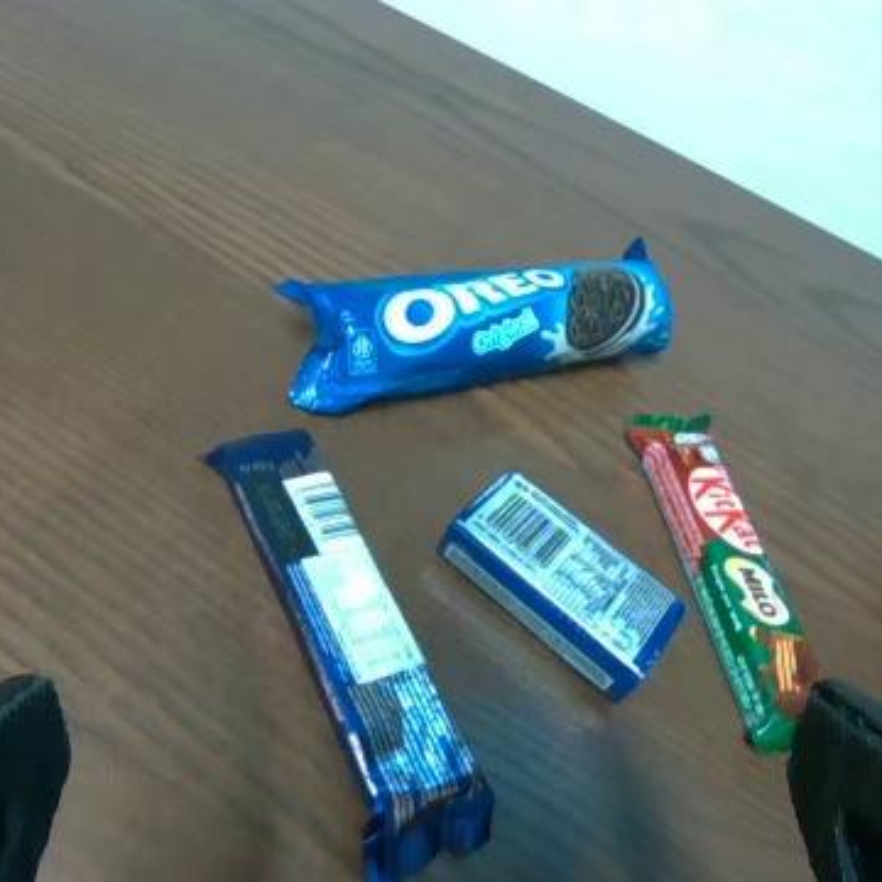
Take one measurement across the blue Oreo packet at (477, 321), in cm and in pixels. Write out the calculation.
Physical size ≈ 4.5 cm
Endpoints: (471, 271), (485, 383)
Size in pixels = sqrt((485 - 471)^2 + (383 - 271)^2) = 113 px
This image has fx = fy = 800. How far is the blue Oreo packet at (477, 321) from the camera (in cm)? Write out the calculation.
Distance from the camera = focal length * physical size / size in pixels = 800 * 4.5 / 113 = 31.9 cm
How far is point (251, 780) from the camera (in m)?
0.210
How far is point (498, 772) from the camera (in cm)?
23.1
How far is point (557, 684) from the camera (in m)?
0.256
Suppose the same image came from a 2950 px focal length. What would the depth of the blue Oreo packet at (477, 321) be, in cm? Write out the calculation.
Distance from the camera = focal length * physical size / size in pixels = 2950 * 4.5 / 113 = 117.5 cm
